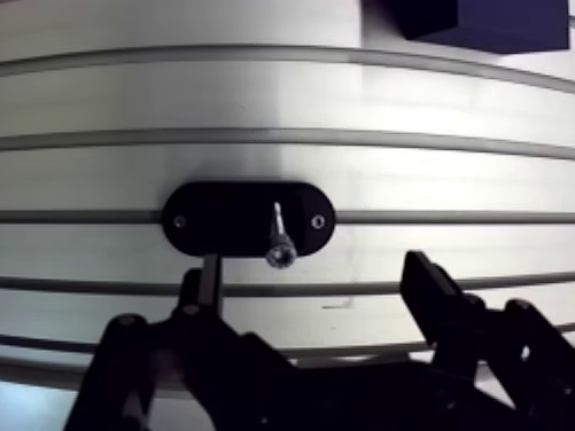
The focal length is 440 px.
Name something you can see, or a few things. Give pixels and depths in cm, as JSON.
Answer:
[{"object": "slotted aluminium table", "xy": [40, 161], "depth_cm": 24.6}, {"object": "silver bolt", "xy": [278, 237], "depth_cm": 22.7}, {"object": "dark blue block", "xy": [476, 22], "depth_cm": 18.4}, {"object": "black oval plate", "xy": [241, 218], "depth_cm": 25.6}]

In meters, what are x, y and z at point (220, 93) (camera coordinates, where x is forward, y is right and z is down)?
(0.249, -0.038, -0.072)

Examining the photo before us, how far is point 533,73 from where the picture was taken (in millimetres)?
265

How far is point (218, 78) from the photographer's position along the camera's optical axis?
0.246 meters

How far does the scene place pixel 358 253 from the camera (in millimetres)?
284

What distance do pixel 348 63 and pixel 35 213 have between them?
224mm

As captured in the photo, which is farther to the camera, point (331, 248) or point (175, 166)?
point (331, 248)

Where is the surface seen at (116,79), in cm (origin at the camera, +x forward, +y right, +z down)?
(23.9, -10.0, -8.2)

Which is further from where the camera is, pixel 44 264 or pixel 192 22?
pixel 44 264

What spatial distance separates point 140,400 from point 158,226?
174 millimetres

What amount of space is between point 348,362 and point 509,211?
16.0cm

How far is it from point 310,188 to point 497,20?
5.70 inches

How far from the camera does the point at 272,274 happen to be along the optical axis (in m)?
0.282

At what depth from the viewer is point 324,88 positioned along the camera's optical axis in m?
0.254

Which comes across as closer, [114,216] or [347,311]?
[114,216]

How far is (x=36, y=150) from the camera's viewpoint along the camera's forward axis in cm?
24.4

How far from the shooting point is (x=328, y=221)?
0.874ft

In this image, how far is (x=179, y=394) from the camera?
0.962 feet
